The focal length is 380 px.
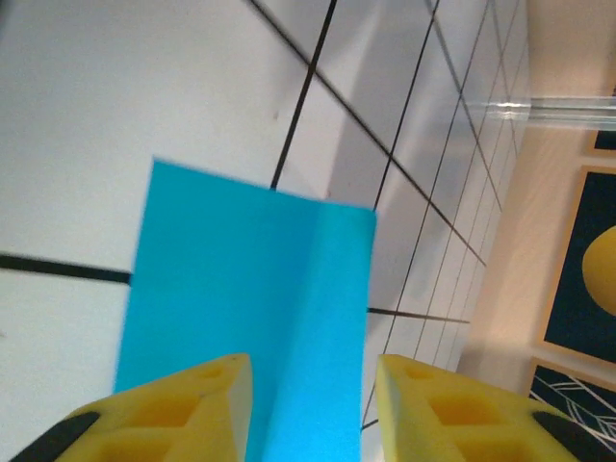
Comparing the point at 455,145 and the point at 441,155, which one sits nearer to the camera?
the point at 441,155

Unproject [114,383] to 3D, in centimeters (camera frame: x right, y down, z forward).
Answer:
(-6.1, 4.7, 11.9)

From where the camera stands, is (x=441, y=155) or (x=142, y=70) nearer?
(x=142, y=70)

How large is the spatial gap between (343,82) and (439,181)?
0.611 ft

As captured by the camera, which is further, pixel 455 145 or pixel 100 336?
pixel 455 145

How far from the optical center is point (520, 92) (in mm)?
558

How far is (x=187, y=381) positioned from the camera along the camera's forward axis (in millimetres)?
75

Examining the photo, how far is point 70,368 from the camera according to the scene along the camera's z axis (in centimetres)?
10.6

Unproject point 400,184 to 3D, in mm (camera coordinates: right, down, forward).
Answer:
(67, -34, 268)

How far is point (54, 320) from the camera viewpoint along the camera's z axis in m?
0.100

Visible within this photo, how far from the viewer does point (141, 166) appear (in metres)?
0.110

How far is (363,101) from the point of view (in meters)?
0.203

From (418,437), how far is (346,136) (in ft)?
0.518

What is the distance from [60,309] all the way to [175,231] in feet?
0.129

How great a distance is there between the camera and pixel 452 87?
1.028 ft

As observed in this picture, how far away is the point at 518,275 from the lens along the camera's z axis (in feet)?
2.249

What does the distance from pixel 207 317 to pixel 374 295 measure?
158mm
